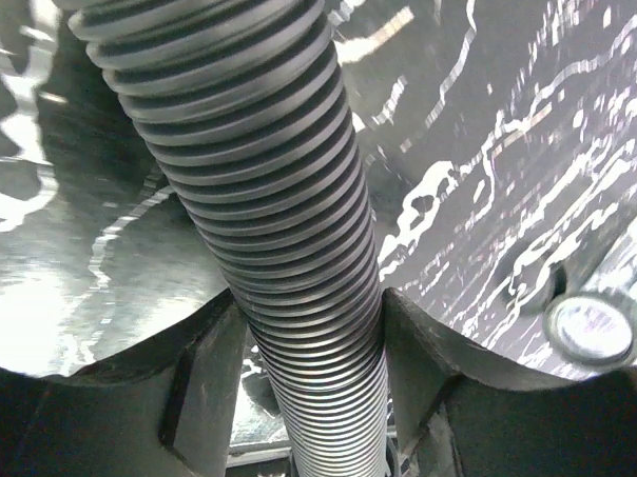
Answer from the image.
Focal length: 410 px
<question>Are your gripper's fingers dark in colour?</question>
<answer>Yes, the gripper's fingers are black.</answer>
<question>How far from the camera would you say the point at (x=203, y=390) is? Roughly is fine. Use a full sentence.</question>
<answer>The camera sees the point at (x=203, y=390) at a depth of 9 cm.</answer>
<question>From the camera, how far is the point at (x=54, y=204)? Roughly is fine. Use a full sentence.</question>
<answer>The scene depth at the point at (x=54, y=204) is 12 cm.</answer>
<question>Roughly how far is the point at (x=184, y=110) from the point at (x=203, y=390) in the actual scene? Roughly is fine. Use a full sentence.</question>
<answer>Measured point to point, the point at (x=184, y=110) and the point at (x=203, y=390) are 6 cm apart.</answer>
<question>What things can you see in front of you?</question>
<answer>I can see a dark ribbed hose running between my gripper's fingers, and a rounded pale grey object at the right edge, over a marbled surface.</answer>
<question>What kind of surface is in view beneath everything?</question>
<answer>A shiny, dark grey marbled surface with white veins</answer>
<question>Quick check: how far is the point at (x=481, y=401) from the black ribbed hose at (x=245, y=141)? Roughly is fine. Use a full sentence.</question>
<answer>The direct distance between the point at (x=481, y=401) and the black ribbed hose at (x=245, y=141) works out to 6 cm.</answer>
